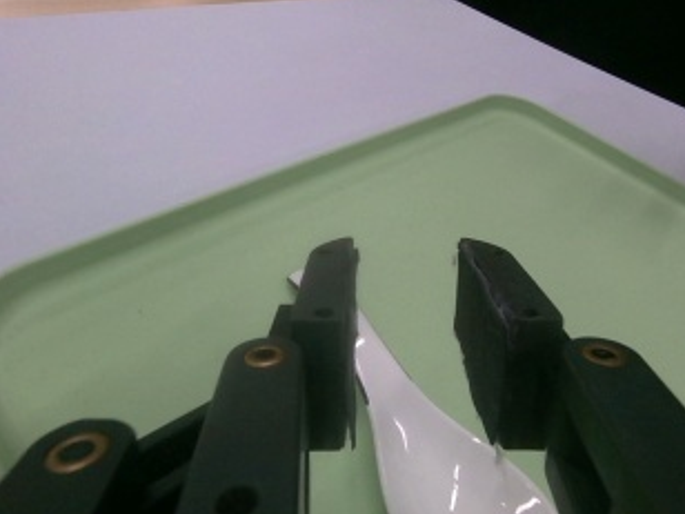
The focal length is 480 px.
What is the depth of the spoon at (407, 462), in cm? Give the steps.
True size ≈ 3.1 cm
Edge pixels: (383, 487), (451, 419)
Apparent size = √((451 − 383)² + (487 − 419)²) = 96 px
Distance = focal length × true size / apparent size = 480 × 3.1 / 96 = 15.5 cm
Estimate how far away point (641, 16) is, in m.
0.812
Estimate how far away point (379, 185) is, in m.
0.260
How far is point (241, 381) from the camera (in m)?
0.067
